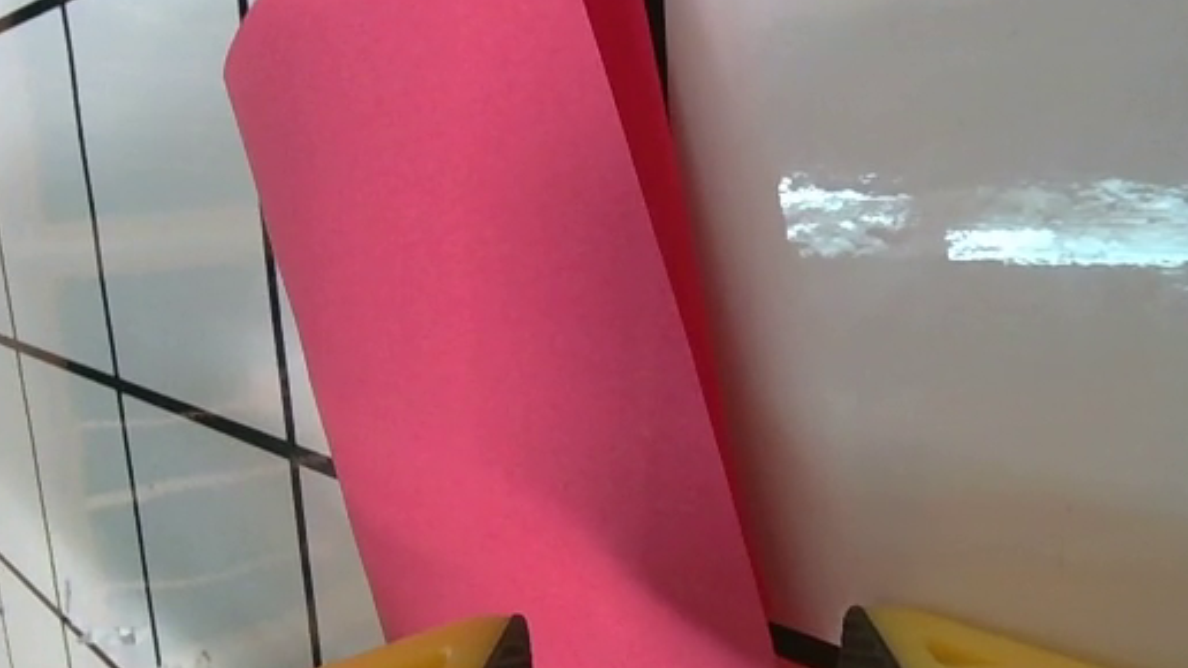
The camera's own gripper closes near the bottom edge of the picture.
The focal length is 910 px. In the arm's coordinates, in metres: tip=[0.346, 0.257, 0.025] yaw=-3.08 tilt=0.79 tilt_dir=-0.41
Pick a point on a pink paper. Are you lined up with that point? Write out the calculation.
Pink paper: pixel (466, 243)
Where the gripper would land if it went straight down: (753, 620)
Gap right in the picture ≈ -0.049 m
Gap up in the picture ≈ 0.041 m
Picture right, in the arm's axes = (cos(yaw), sin(yaw)) = (cos(-3.08), sin(-3.08)) = (-0.998, -0.062)
Picture up, in the arm's axes = (-sin(yaw), cos(yaw)) = (0.062, -0.998)
Move = gap right × picture right + gap up × picture up = -0.049 × (-0.998, -0.062) + 0.041 × (0.062, -0.998) = (0.051, -0.038) m
Target = tip + move = (0.346, 0.257) + (0.051, -0.038) = (0.397, 0.219) m
Length of the move = √(0.051² + (-0.038)²) = 0.064 m
Lined up (within 0.02 m)? 0.064 ≥ 0.02, so no
